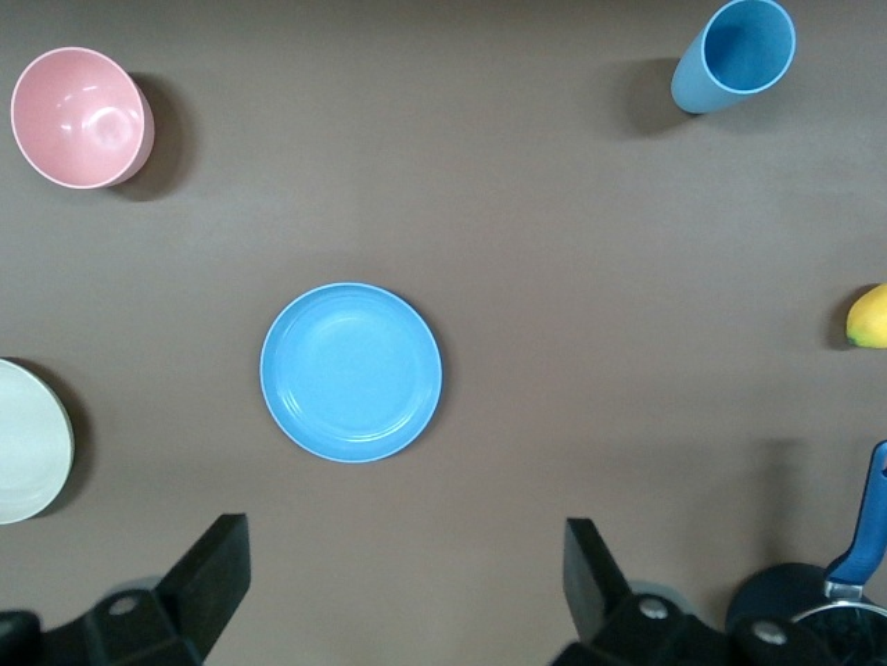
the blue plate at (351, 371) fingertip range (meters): 0.447
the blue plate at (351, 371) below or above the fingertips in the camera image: above
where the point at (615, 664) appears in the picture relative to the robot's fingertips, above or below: below
